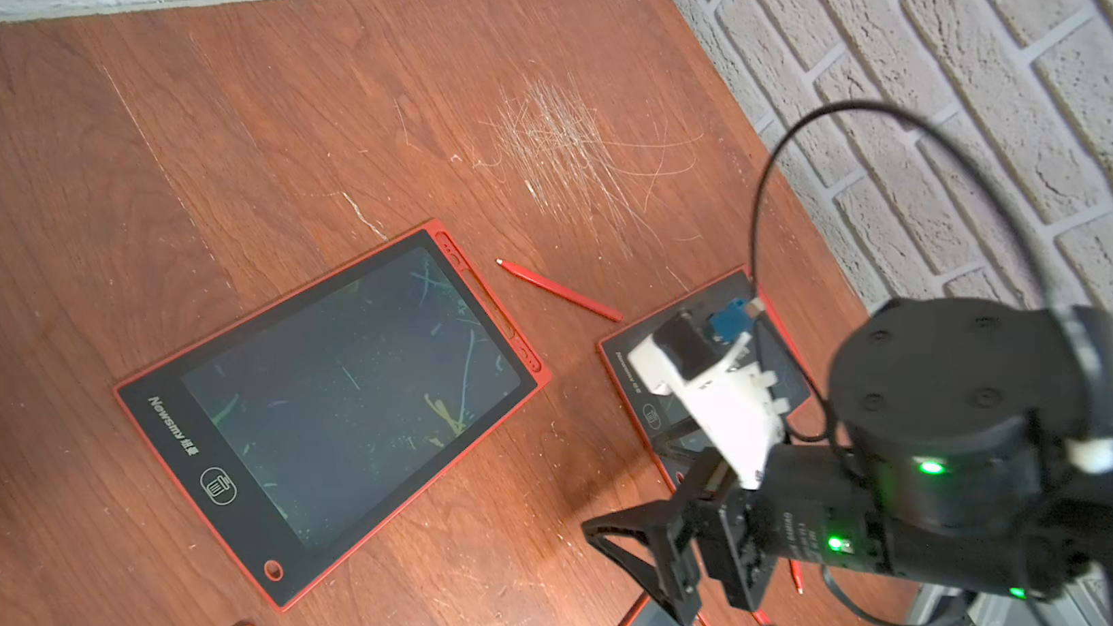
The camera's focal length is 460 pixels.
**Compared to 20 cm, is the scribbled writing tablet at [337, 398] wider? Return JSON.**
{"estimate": false}

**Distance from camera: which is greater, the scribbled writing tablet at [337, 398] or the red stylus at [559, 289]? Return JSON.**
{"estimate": "red stylus"}

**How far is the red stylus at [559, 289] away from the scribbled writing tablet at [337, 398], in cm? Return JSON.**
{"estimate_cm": 18.3}

